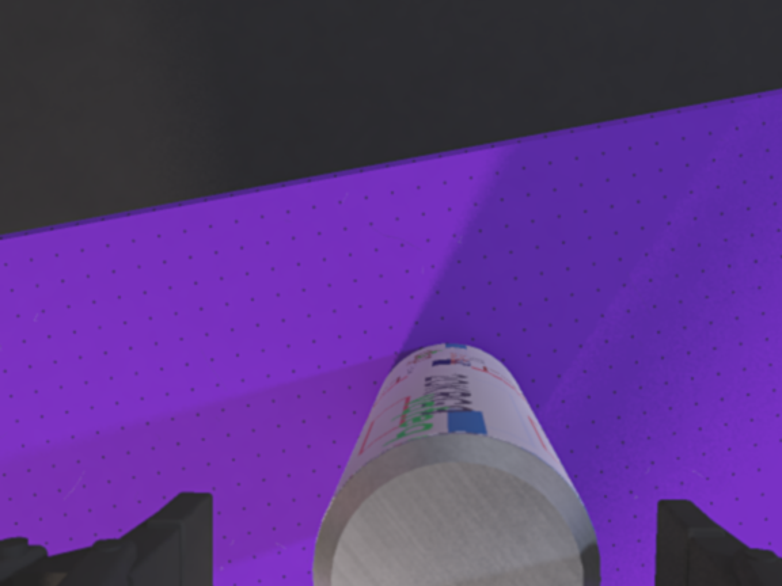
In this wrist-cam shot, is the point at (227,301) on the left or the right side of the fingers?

left

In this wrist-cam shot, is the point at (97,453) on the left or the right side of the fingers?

left

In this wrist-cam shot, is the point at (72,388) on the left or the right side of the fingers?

left

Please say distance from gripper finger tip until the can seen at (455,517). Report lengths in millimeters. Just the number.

21

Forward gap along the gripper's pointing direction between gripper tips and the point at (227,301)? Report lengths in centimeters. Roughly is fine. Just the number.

12

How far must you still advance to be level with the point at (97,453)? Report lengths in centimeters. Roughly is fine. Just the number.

12

